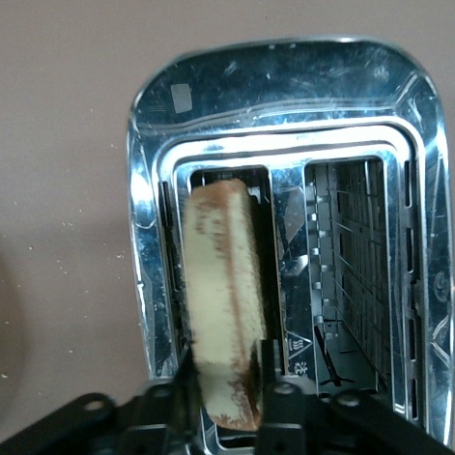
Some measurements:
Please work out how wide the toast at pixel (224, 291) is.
About 3.1 centimetres across.
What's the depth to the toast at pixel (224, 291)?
That's 14.9 centimetres.
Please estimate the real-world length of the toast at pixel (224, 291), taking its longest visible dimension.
around 10.0 centimetres
